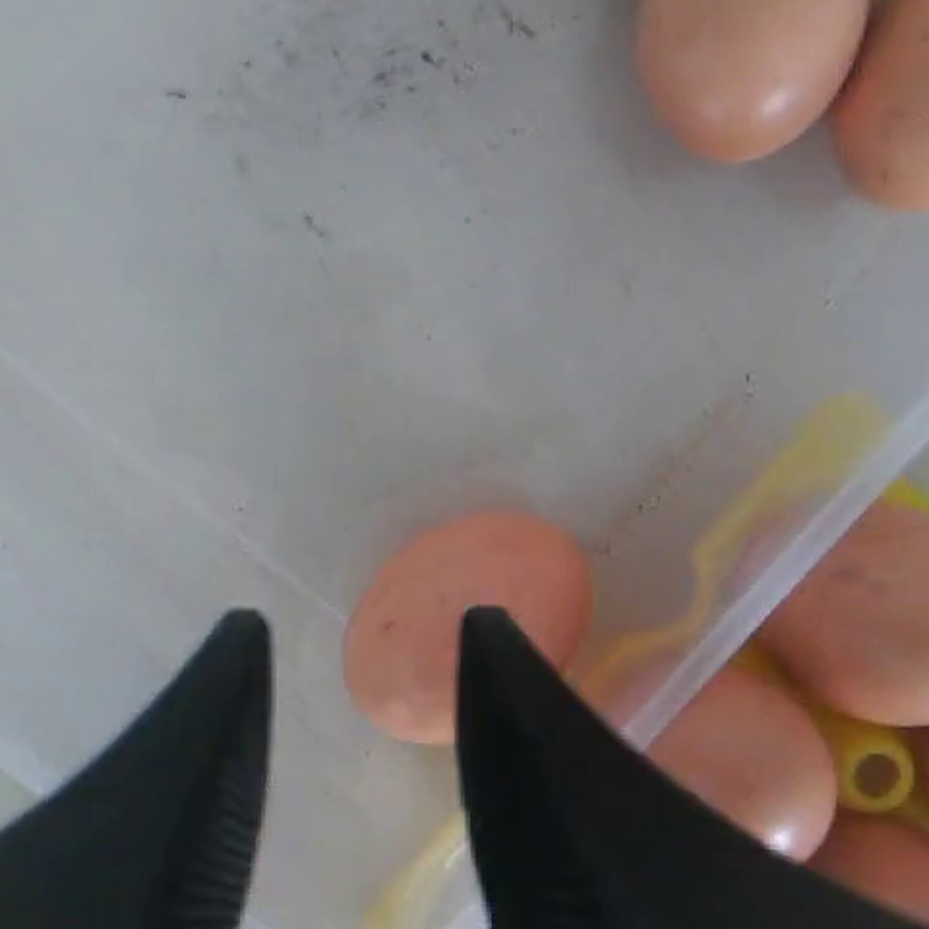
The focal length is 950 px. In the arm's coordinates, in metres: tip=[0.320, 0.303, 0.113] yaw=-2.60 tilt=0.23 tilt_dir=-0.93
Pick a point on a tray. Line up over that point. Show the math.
Tray: at (877, 765)
Going straight down, the gripper lands at: (369, 497)
Error right in the image ~ 0.102 m
Error up in the image ~ -0.042 m
Image right, in the arm's axes = (cos(yaw), sin(yaw)) = (cos(-2.60), sin(-2.60)) = (-0.857, -0.516)
Image up, in the arm's axes = (-sin(yaw), cos(yaw)) = (0.516, -0.857)
Move = error right * image right + error up * image up = 0.102 * (-0.857, -0.516) + (-0.042) * (0.516, -0.857) = (-0.109, -0.017) m
Goal = tip + move = (0.320, 0.303) + (-0.109, -0.017) = (0.211, 0.286) m
Distance to move = sqrt((-0.109)**2 + (-0.017)**2) = 0.110 m
Lined up already (within 0.02 m)? 0.110 >= 0.02, so no
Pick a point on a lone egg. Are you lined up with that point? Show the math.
Lone egg: at (519, 571)
Going straight down, the gripper lands at: (369, 497)
Error right in the image ~ 0.032 m
Error up in the image ~ -0.009 m
Image right, in the arm's axes = (cos(yaw), sin(yaw)) = (cos(-2.60), sin(-2.60)) = (-0.857, -0.516)
Image up, in the arm's axes = (-sin(yaw), cos(yaw)) = (0.516, -0.857)
Move = error right * image right + error up * image up = 0.032 * (-0.857, -0.516) + (-0.009) * (0.516, -0.857) = (-0.032, -0.009) m
Goal = tip + move = (0.320, 0.303) + (-0.032, -0.009) = (0.288, 0.294) m
Distance to move = sqrt((-0.032)**2 + (-0.009)**2) = 0.033 m
Lined up (within 0.02 m)? 0.033 >= 0.02, so no
